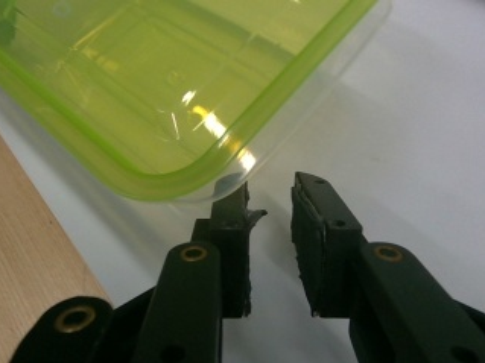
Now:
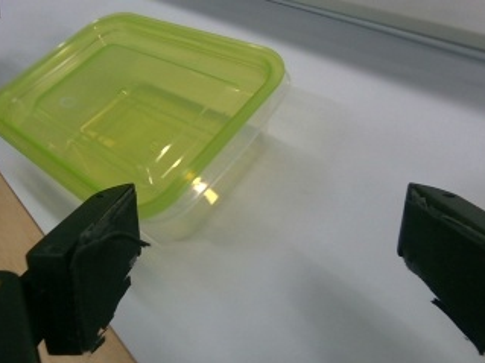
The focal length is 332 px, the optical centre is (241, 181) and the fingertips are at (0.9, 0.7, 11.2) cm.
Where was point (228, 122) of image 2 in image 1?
[290, 62]
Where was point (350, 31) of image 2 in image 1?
out of view
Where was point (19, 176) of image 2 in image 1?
out of view
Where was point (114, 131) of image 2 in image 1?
[119, 51]
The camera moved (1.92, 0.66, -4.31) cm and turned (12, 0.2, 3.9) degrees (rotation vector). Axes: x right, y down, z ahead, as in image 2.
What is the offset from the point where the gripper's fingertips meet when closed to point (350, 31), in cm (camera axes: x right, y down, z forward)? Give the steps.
Same point in image 1: out of view, so can't triangulate
Depth by eye ≈ 24.1 cm
Right of the camera ≈ 8.0 cm
Down from the camera ≈ -11.1 cm
Offset = (right, down, depth) - fingertips = (8.0, -11.1, 24.1) - (0.9, 0.7, 11.2) = (7.1, -11.8, 12.9) cm
Is that point where the fingertips would close? no
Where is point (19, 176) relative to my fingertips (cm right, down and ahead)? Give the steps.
Same point in image 1: out of view, so can't triangulate
Depth by eye ≈ 22.4 cm
Right of the camera ≈ -15.2 cm
Down from the camera ≈ -0.3 cm
Offset = (right, down, depth) - fingertips = (-15.2, -0.3, 22.4) - (0.9, 0.7, 11.2) = (-16.1, -1.0, 11.2) cm
Is that point where the fingertips would close? no
